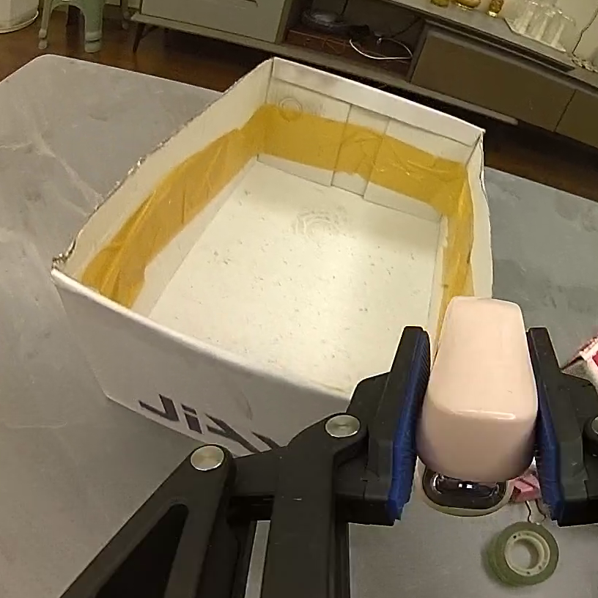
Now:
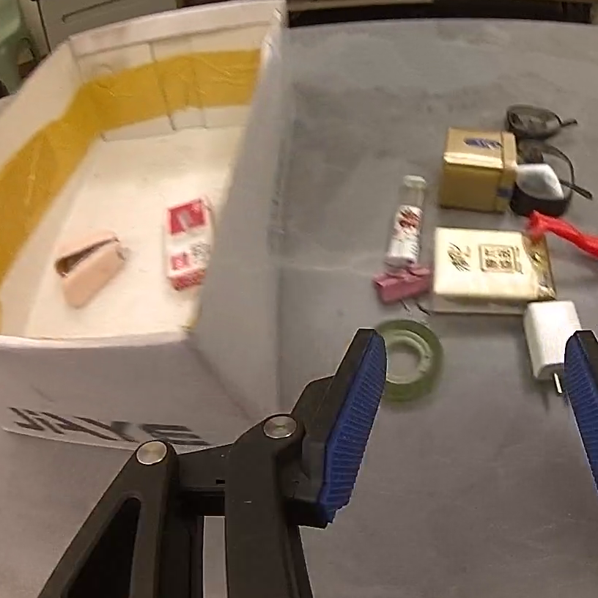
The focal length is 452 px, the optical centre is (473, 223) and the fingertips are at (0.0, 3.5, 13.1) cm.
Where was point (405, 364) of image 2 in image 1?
[523, 556]
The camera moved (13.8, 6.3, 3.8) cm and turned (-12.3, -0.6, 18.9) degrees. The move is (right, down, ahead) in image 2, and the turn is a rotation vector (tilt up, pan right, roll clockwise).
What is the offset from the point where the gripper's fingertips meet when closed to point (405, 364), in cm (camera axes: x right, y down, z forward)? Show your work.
Match in image 1: (523, 556)
Lens distortion: too large to triangulate
Depth ≈ 24.8 cm
Right of the camera ≈ -3.9 cm
Down from the camera ≈ 8.0 cm
Offset = (right, down, depth) - fingertips = (-3.9, 8.0, 24.8) - (0.0, 3.5, 13.1) = (-3.9, 4.5, 11.7) cm
Would the fingertips close on that exact spot? no
